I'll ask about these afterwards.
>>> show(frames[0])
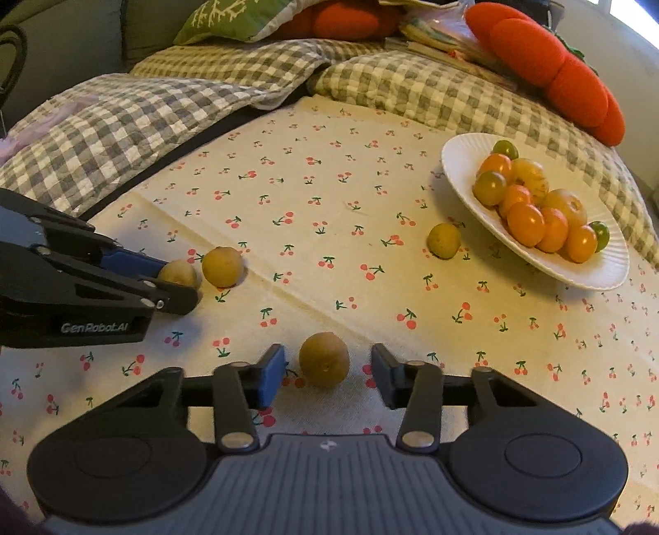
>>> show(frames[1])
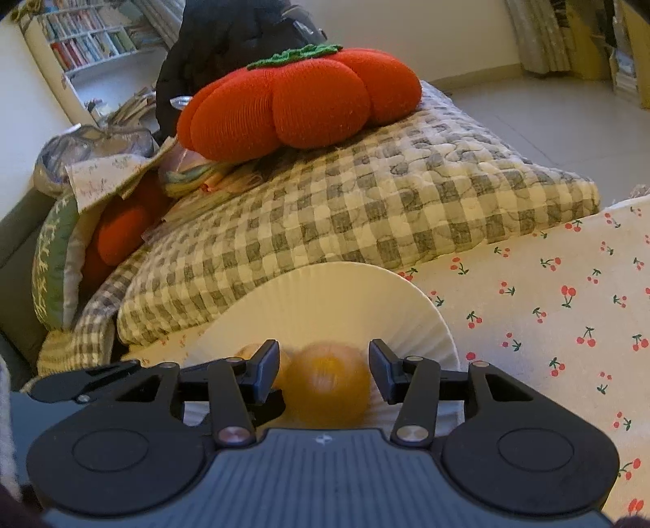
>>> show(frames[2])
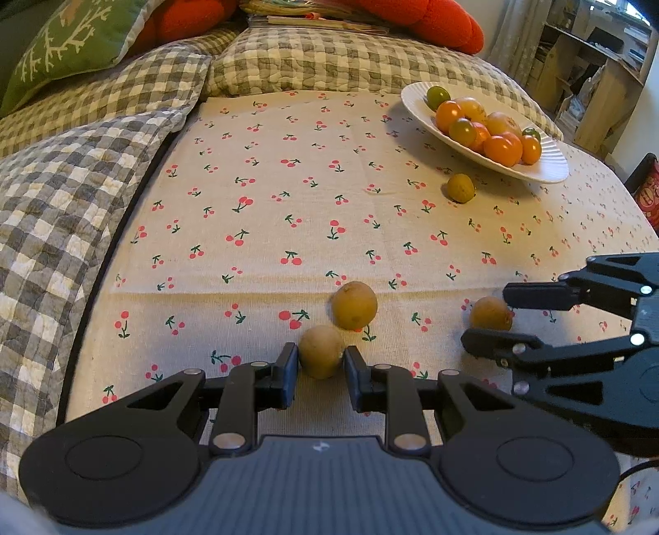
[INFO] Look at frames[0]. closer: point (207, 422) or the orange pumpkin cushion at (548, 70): point (207, 422)
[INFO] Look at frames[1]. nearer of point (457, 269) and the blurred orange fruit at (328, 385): the blurred orange fruit at (328, 385)
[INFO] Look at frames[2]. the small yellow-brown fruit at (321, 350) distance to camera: 14.6 centimetres
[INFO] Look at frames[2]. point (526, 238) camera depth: 23.3 centimetres
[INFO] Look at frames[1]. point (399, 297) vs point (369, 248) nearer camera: point (399, 297)
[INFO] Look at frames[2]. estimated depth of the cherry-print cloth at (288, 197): 23.9 centimetres
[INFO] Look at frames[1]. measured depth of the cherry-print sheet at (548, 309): 16.2 centimetres
